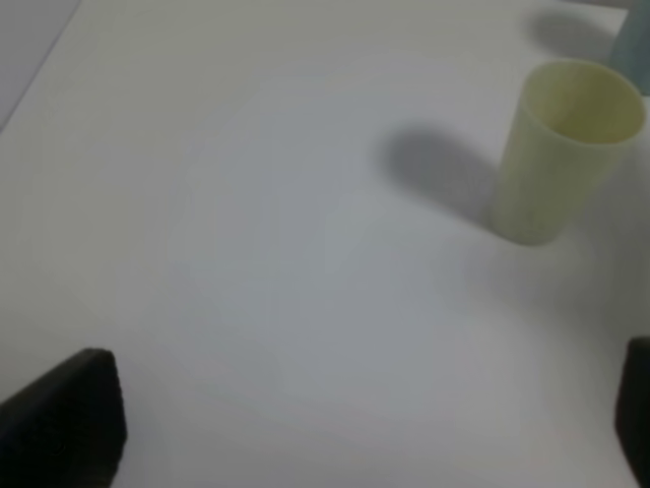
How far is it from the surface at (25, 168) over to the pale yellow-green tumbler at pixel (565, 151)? 32.6 cm
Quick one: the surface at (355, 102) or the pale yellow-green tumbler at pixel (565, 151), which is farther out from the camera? the surface at (355, 102)
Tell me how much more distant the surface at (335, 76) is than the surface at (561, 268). 10.4 cm
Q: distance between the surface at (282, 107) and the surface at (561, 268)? 22.6 cm
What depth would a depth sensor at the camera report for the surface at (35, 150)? 41.1 cm
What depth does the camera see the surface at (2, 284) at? 34.5 cm
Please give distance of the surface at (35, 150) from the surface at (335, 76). 22.4 cm
